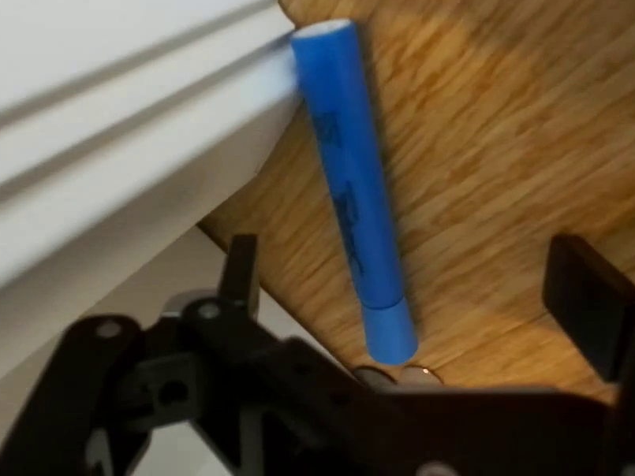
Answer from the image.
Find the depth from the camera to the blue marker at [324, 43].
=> 15 cm.
